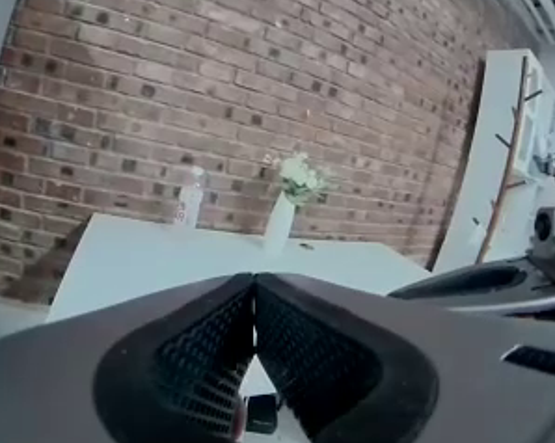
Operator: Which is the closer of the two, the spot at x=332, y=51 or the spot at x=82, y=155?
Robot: the spot at x=82, y=155
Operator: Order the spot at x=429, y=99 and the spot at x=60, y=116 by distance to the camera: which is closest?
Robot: the spot at x=60, y=116
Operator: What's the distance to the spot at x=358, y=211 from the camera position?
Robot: 48.9 inches
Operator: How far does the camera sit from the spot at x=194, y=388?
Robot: 3.1 inches
